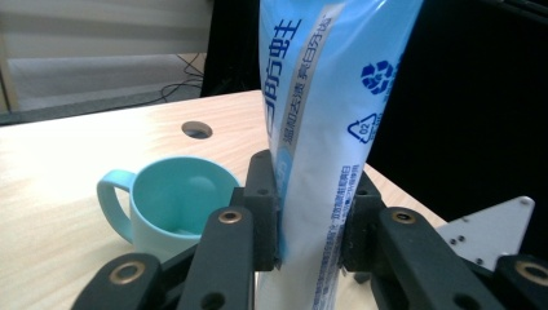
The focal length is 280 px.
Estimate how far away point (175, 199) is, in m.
0.268
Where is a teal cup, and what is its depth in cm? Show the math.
Location: (181, 187)
Edge pixels: (124, 237), (198, 157)
Span in the image = sqrt((198 - 124)**2 + (237 - 157)**2) = 109 px
Physical span ~ 10.0 cm
Distance = focal length * physical span / span in the image = 280 * 10.0 / 109 = 25.7 cm
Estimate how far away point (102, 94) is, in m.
1.509
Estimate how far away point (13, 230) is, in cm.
25.0
